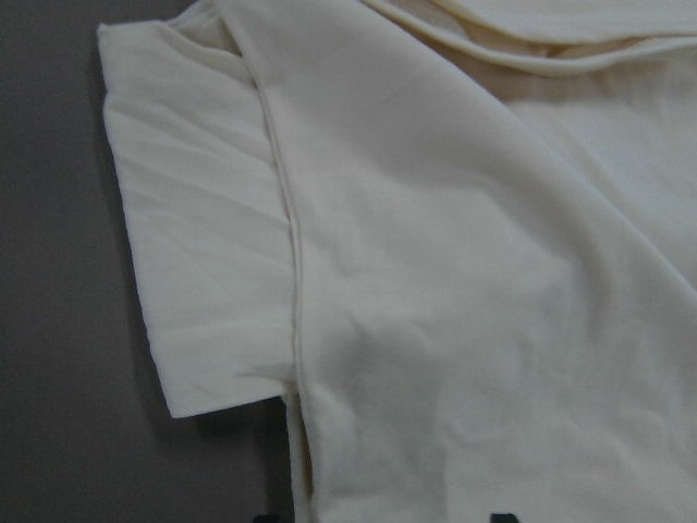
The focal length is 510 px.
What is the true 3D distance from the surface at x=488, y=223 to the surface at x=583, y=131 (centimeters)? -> Close to 6.8 cm.
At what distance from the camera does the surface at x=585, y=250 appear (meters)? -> The surface at x=585, y=250 sits about 0.196 m away.
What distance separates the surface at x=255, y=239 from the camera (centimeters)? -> Looks like 17.9 cm.
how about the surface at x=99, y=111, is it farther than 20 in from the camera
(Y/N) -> N
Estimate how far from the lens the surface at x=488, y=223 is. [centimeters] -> 19.3 cm.
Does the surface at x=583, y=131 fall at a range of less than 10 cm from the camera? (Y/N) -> N
